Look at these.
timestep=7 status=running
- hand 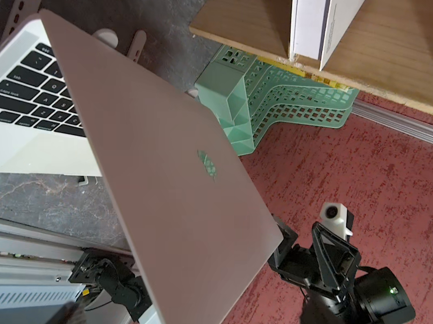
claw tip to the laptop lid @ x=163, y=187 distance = 3.9 in
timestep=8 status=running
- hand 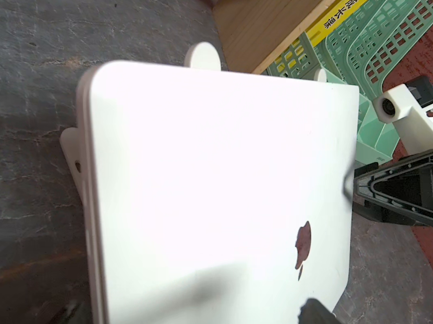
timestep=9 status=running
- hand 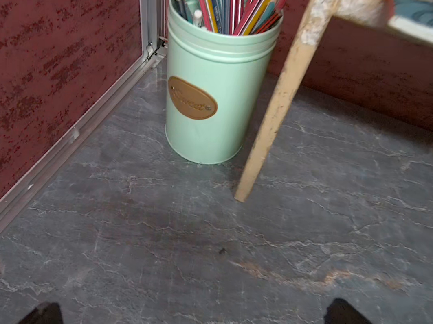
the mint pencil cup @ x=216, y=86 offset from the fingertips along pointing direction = 7.4 in
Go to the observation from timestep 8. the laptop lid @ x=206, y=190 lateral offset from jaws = right: 0.2 in
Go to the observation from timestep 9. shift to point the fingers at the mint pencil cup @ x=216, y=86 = right: 0.9 in; up: 1.2 in
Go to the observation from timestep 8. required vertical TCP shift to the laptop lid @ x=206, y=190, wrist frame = up: 1.2 in
